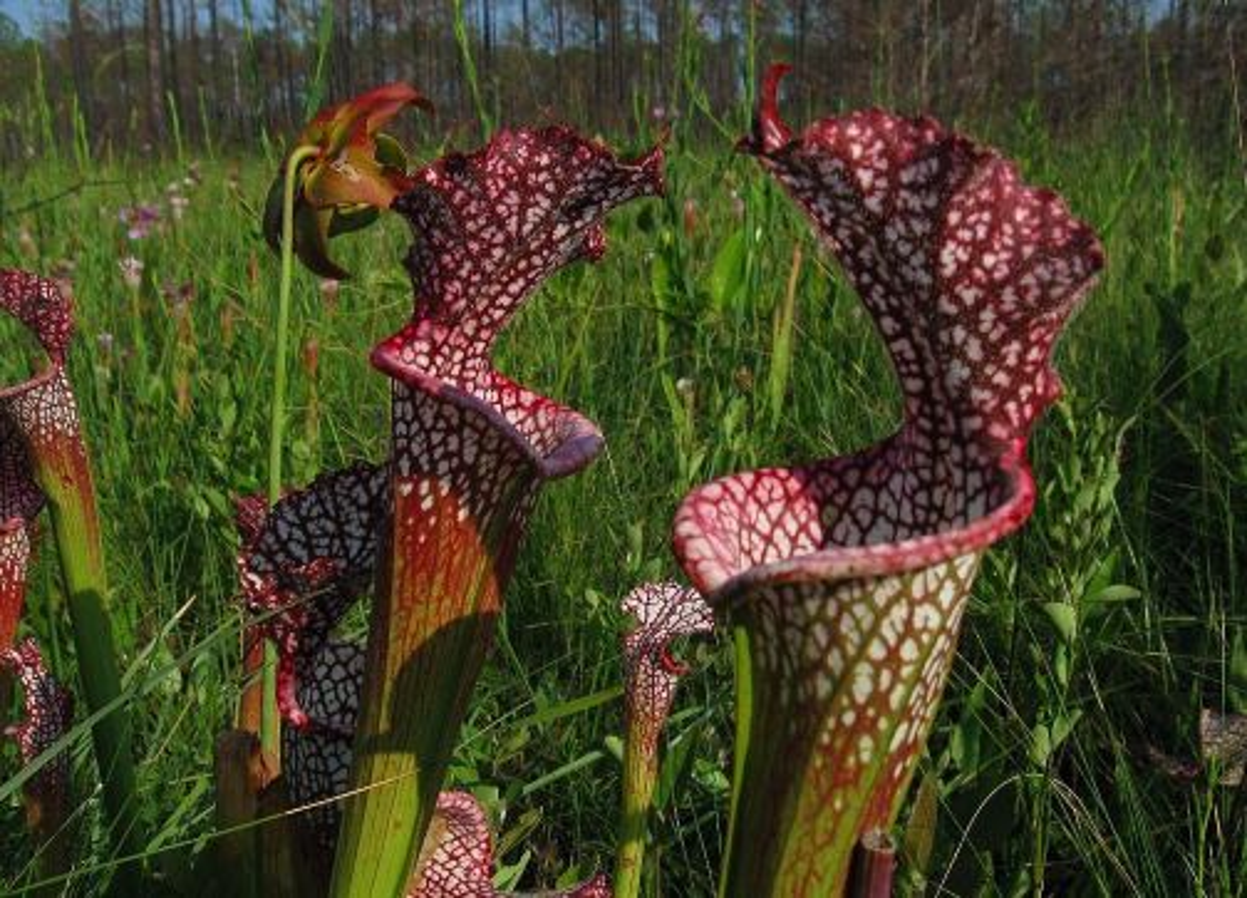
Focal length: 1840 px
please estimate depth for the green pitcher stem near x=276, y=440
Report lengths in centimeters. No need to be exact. 47 cm
